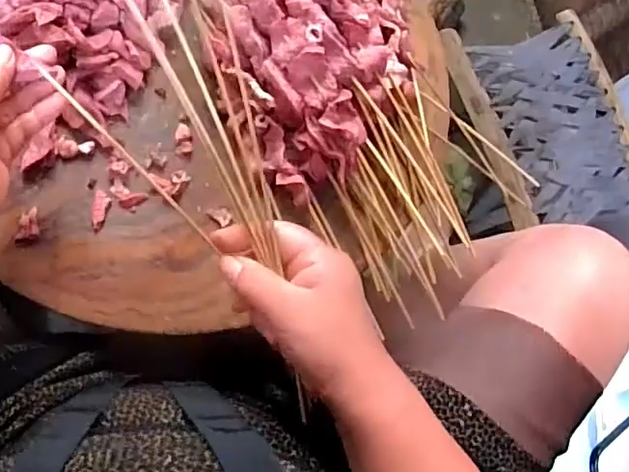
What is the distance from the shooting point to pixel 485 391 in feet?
1.270

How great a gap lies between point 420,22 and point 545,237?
0.705 feet

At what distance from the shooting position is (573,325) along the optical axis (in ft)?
1.247

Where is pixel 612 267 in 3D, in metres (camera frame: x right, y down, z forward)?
(0.219, 0.013, 0.391)

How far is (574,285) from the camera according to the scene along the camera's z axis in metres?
0.388

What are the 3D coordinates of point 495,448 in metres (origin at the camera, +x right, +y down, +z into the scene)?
(0.131, 0.136, 0.378)

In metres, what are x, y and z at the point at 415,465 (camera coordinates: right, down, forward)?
(0.065, 0.130, 0.332)

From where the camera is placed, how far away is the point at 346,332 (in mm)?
343

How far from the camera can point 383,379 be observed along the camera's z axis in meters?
0.340

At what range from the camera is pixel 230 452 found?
317 millimetres

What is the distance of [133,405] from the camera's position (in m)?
0.361

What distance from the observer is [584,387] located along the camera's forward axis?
38.3 centimetres

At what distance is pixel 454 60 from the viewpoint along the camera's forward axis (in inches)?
25.61
